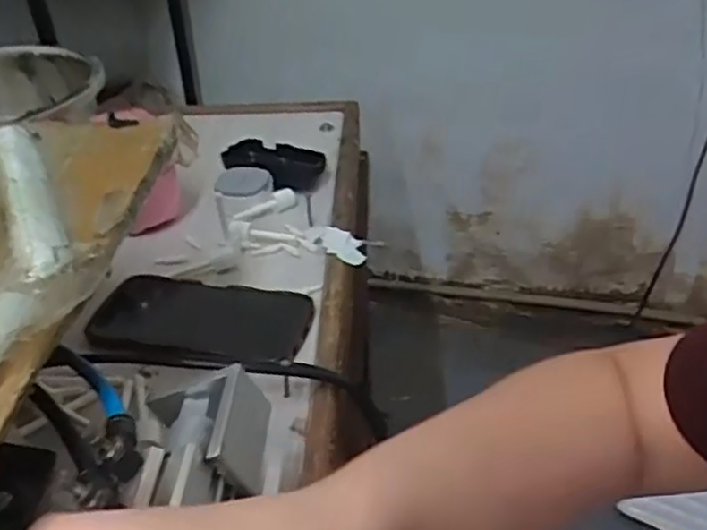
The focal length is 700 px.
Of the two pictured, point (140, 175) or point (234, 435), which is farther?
point (140, 175)

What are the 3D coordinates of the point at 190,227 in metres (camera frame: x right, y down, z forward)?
(-0.154, -0.035, 0.655)

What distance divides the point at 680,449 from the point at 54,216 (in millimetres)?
339

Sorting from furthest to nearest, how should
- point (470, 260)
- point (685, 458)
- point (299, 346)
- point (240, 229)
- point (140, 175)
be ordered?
point (470, 260), point (240, 229), point (299, 346), point (140, 175), point (685, 458)

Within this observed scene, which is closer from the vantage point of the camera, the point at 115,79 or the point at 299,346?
the point at 299,346

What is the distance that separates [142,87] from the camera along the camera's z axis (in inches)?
60.76

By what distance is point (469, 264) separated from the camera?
5.337 feet

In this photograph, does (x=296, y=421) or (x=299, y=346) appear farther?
(x=299, y=346)

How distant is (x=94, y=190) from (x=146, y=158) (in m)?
0.043

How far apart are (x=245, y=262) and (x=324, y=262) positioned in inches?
2.82

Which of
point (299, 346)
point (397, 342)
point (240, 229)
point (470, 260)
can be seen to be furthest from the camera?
point (470, 260)

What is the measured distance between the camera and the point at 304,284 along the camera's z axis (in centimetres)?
60.2

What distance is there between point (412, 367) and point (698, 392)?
1.183 meters

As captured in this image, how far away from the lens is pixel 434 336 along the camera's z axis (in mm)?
1483

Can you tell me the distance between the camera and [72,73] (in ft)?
2.503

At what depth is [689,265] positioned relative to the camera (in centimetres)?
137.0

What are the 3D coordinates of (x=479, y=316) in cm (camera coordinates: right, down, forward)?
(30.3, 12.4, 167.5)

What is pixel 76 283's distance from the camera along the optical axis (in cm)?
33.6

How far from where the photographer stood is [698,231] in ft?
4.273

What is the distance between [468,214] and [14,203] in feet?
4.171

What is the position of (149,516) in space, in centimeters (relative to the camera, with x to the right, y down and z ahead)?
(-5.7, 7.0, 19.5)

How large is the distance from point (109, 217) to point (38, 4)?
0.806m

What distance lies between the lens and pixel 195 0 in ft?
5.444
